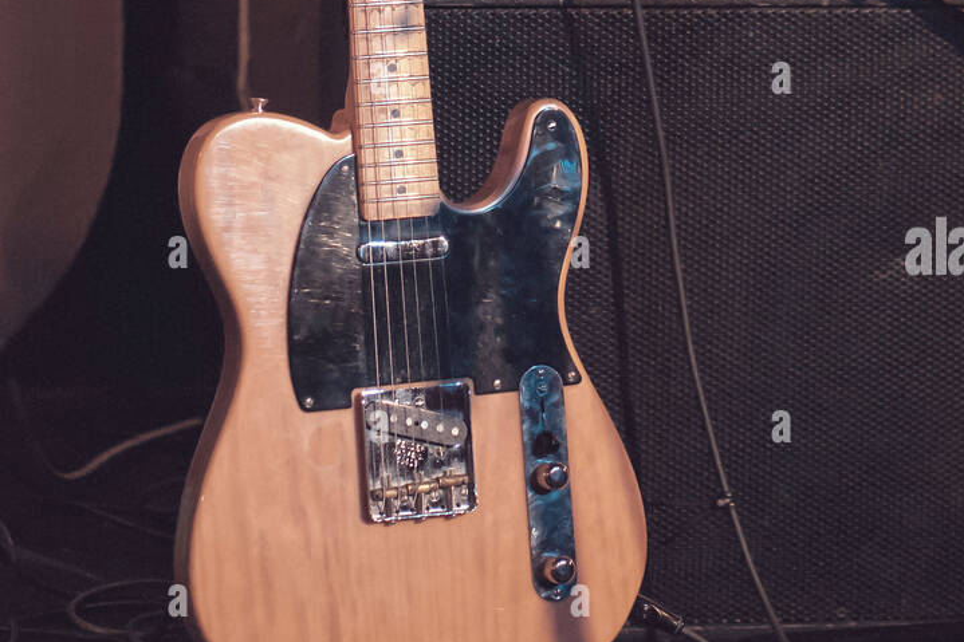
- Set the gripper width for the guitar bridge near x=416, y=451: how wide is it?
- Looks like 0.09 metres.
- Tell me the distance from the camera to the electric guitar near x=380, y=284.
- Approximately 1.72 metres.
